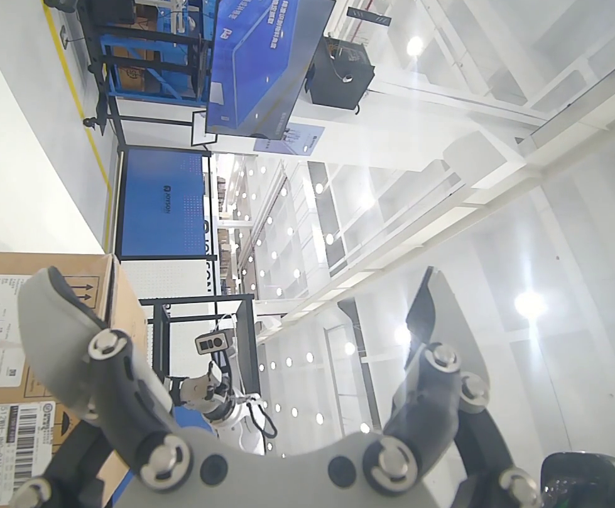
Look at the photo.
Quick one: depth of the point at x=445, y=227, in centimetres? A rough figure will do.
Depth: 525 cm.
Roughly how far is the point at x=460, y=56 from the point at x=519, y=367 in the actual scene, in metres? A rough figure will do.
They're about 4.40 m apart.
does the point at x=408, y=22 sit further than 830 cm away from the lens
No.
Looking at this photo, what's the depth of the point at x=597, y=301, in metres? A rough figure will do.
Maybe 3.94 m.
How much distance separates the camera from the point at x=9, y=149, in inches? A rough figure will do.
It's roughly 14 in from the lens.
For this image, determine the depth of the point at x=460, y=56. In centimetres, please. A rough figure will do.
It's about 430 cm away.
